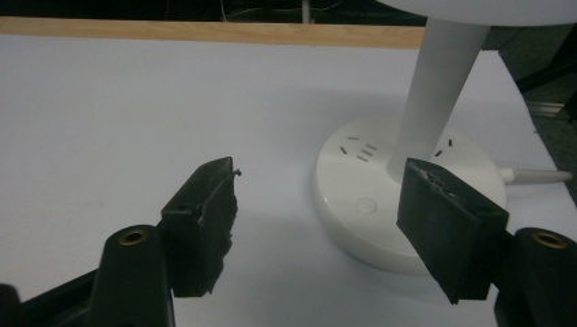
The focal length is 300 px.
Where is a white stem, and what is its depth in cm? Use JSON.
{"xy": [453, 40], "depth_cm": 11.8}
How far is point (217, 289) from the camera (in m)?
0.179
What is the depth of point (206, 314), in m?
0.171
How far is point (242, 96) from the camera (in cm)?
30.0
